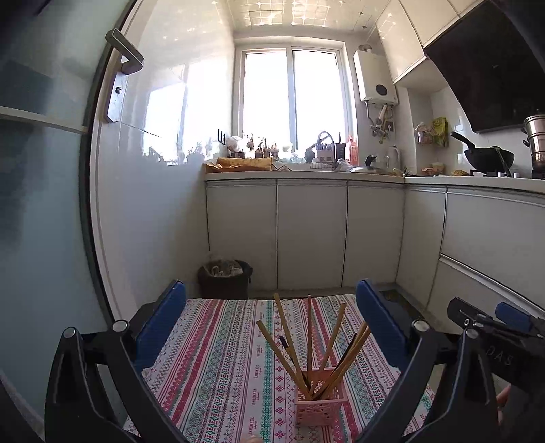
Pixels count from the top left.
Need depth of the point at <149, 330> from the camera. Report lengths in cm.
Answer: That's 6.6 cm.
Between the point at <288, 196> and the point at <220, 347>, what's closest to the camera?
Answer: Closer: the point at <220, 347>
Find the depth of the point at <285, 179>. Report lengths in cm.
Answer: Close to 112.6 cm.
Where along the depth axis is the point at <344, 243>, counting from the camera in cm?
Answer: The point at <344, 243> sits about 118.2 cm away.
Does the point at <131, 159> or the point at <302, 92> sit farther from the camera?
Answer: The point at <302, 92>, I'd say.
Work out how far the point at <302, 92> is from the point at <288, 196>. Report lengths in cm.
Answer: About 121.0 cm, straight-line.
